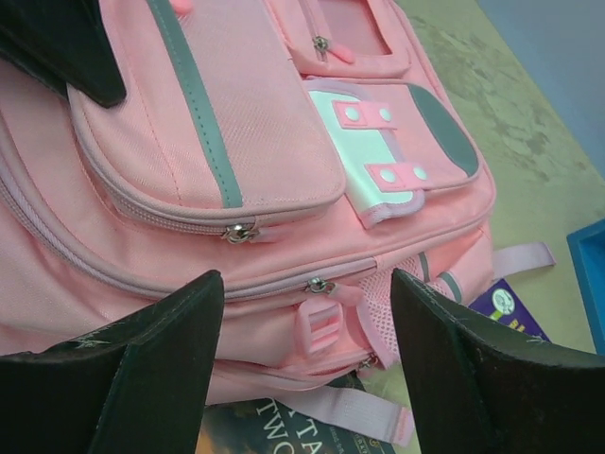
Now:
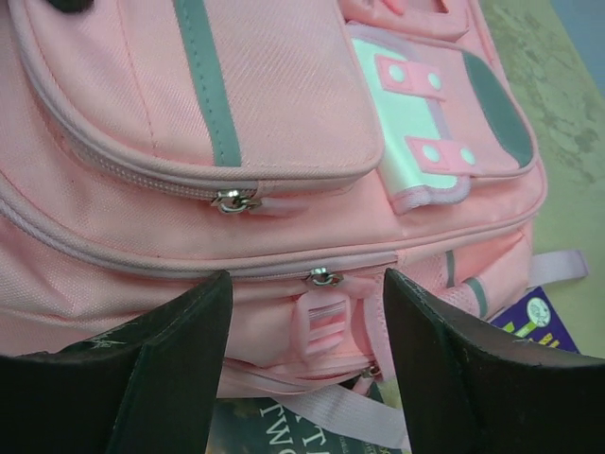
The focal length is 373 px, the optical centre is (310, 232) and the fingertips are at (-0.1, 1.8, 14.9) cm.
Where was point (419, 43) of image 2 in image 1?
[369, 85]
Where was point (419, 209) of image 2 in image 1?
[383, 222]
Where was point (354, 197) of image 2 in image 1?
[329, 219]
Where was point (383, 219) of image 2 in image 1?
[356, 234]
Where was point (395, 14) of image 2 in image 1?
[346, 64]
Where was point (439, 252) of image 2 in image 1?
[411, 254]
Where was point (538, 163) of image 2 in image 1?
[485, 170]
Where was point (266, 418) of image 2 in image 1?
[262, 416]
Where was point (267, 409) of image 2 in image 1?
[263, 407]
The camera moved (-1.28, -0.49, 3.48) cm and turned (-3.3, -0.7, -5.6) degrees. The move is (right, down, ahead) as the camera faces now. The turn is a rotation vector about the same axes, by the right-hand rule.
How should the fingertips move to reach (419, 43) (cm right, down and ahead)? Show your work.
Same point in image 1: (369, 85)
Lens distortion: small
Corrected for the turn = (369, 85) rotated by (3.3, 0.7, 5.6) degrees = (391, 66)
Parallax in x = 391 - 419 = -28 px
Pixels from centre = 391 - 310 = 81 px
Depth = (focal length × move right - pixels from centre × move ahead) / parallax = (373 × (-1.28) - 81 × 3.48) / (-28) = (-477.44 - 281.88) / (-28) = -759.32 / (-28) = 27.1 cm
Right of the camera ≈ 8.0 cm
Down from the camera ≈ -13.9 cm
From the fingertips = (right, down, depth) - fingertips = (8.0, -13.9, 27.1) - (-0.1, 1.8, 14.9) = (8.1, -15.7, 12.2) cm
Between the fingers? no
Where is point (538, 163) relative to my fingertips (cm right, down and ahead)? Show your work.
Same point in image 1: (485, 170)
Lens distortion: small
Corrected for the turn = (485, 170) rotated by (3.3, 0.7, 5.6) degrees = (499, 165)
Parallax in x = 499 - 538 = -39 px
Pixels from centre = 499 - 310 = 189 px
Depth = (focal length × move right - pixels from centre × move ahead) / parallax = (373 × (-1.28) - 189 × 3.48) / (-39) = (-477.44 - 657.72) / (-39) = -1135.16 / (-39) = 29.1 cm
Right of the camera ≈ 18.0 cm
Down from the camera ≈ -5.5 cm
From the fingertips = (right, down, depth) - fingertips = (18.0, -5.5, 29.1) - (-0.1, 1.8, 14.9) = (18.1, -7.3, 14.2) cm
Between the fingers? no
